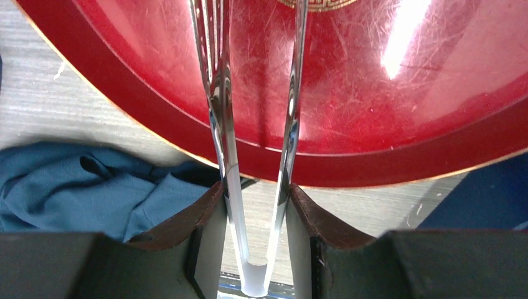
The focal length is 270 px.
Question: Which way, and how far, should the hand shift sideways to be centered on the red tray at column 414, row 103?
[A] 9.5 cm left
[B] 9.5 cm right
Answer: [B]

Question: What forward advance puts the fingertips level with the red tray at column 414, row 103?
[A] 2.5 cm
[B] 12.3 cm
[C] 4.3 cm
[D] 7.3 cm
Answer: [C]

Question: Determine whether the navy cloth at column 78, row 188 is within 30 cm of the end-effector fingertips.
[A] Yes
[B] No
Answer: [A]

